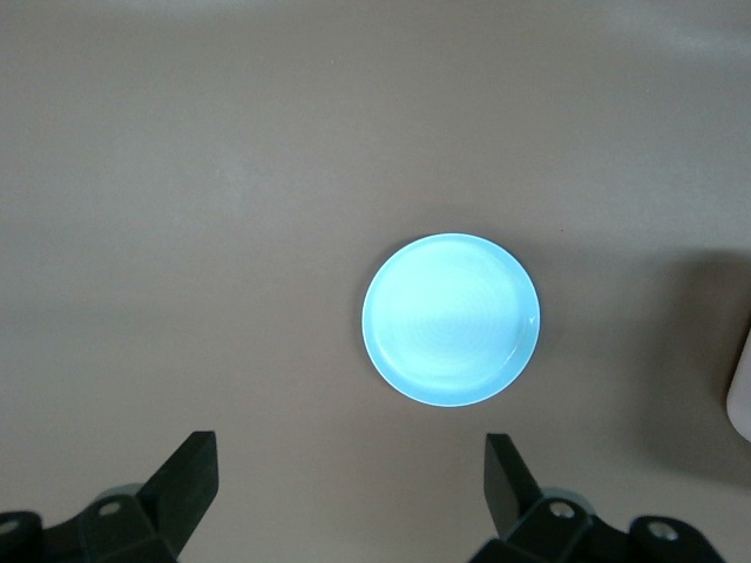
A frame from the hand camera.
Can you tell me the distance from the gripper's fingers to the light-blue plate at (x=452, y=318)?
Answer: Roughly 33.7 cm.
